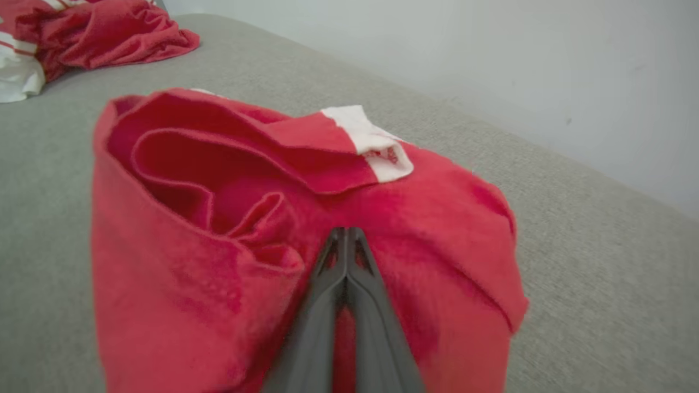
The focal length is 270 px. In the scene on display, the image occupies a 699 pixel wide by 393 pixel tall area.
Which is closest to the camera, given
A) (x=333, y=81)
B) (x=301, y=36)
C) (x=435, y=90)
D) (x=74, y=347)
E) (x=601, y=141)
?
(x=74, y=347)

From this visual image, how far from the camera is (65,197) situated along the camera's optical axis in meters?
0.160

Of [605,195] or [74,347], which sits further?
[605,195]

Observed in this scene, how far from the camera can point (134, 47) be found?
0.261 metres

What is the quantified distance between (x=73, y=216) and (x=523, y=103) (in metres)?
0.520

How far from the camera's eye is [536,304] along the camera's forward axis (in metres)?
0.126

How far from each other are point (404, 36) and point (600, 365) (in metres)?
0.502

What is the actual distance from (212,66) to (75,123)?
0.409 ft

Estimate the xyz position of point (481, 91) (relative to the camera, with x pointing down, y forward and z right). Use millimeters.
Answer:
(-172, 436, 218)

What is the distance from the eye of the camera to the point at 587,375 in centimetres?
10.8

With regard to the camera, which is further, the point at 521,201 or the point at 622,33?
the point at 622,33

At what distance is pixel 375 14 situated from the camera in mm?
478

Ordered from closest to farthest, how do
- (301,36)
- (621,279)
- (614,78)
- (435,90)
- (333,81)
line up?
(621,279), (333,81), (614,78), (435,90), (301,36)

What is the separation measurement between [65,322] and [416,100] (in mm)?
280

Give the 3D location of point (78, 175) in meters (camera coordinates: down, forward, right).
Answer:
(-0.014, 0.170, -0.178)

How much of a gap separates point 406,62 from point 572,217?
424mm

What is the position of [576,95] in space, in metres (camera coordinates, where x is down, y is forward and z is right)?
(-0.136, 0.349, 0.307)

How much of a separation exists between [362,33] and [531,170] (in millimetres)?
456

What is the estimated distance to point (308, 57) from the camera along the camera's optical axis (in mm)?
299

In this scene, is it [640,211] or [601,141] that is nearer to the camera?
[640,211]

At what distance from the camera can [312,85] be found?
9.79 inches

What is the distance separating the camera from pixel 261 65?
271 millimetres

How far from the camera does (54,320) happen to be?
0.118m
